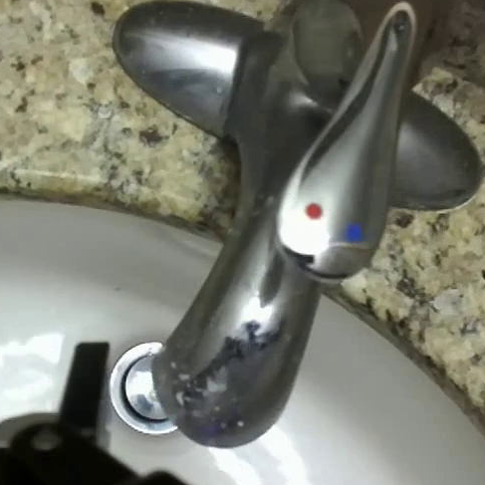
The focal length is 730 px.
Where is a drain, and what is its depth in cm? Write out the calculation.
Pixel: (130, 386)
Opposite edges: (131, 348), (146, 433)
Size in the image = √((146 − 131)² + (433 − 348)²) = 86 px
Actual size ≈ 4.8 cm
Depth = focal length × actual size ÷ size in the image = 730 × 4.8 ÷ 86 = 40.7 cm
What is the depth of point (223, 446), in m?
0.21
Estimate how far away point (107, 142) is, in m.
0.28
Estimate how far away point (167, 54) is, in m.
0.28
